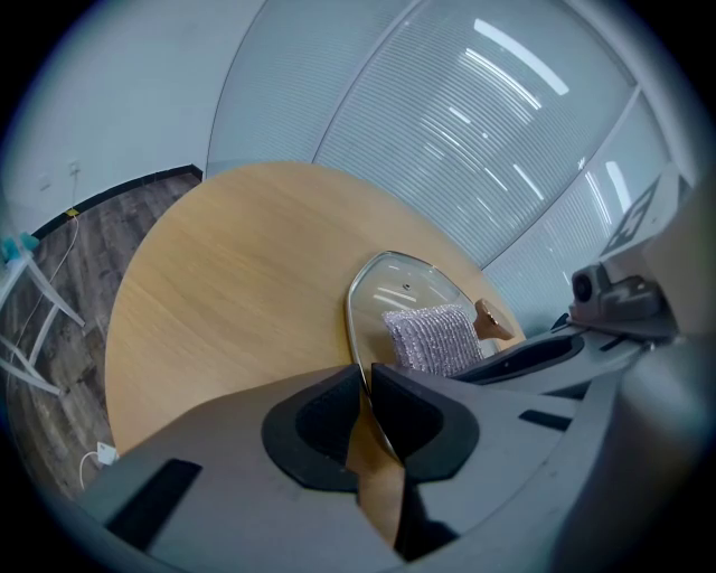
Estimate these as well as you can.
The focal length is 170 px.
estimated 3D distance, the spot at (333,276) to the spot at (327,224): 4 inches
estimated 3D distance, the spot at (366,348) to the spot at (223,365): 4 inches
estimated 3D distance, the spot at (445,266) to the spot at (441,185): 20 inches
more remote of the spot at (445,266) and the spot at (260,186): The spot at (445,266)
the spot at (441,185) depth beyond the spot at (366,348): 20 inches
